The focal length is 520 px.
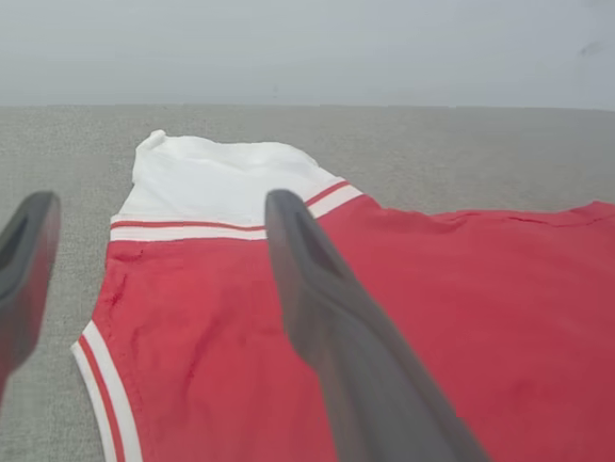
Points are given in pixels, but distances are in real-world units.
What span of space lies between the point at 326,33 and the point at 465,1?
19.5cm

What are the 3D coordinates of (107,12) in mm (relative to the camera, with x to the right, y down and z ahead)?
(-224, -250, 546)

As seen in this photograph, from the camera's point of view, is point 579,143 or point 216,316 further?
point 579,143

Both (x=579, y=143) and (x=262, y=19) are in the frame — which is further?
(x=262, y=19)

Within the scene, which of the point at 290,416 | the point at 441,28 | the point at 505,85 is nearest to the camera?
the point at 290,416

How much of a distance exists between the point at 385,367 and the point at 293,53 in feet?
2.132

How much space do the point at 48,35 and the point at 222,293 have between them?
435 mm

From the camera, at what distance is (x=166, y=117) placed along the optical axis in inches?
17.83

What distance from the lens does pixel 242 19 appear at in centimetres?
61.6

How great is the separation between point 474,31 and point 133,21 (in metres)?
0.468

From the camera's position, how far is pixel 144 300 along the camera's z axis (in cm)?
26.4

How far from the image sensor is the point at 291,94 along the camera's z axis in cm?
71.2

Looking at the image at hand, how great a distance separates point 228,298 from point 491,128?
0.378 metres

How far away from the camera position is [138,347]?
24.3 centimetres

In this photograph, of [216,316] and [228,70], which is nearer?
[216,316]

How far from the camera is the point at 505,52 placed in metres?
0.805

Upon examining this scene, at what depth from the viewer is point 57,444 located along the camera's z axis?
20.7 centimetres

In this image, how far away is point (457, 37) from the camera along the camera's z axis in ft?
2.481

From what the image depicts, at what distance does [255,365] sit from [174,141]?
0.195 metres

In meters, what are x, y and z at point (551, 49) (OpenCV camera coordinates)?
(0.351, -0.267, 0.833)

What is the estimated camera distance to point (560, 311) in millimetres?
346

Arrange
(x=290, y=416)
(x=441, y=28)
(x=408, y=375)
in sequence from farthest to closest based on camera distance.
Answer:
(x=441, y=28)
(x=290, y=416)
(x=408, y=375)

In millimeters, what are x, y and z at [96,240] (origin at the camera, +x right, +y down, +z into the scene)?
(-125, 7, 299)
